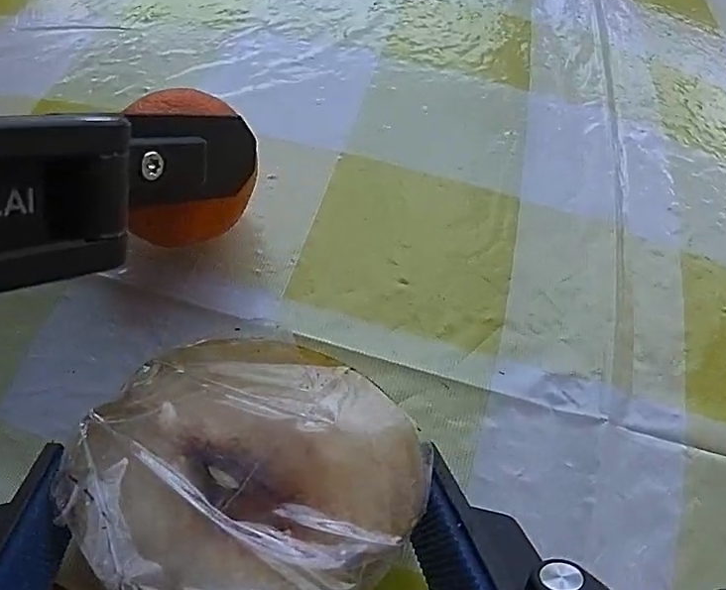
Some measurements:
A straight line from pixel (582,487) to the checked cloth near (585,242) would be 7.4 cm long.
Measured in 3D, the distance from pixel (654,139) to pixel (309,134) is 12.9 cm.
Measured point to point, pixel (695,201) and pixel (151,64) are 20.3 cm apart.
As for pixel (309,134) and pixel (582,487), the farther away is pixel (309,134).
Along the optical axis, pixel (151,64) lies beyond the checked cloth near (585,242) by 3.3 cm.
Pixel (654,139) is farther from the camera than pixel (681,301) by 4.0 cm.
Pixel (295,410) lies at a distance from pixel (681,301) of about 12.5 cm.
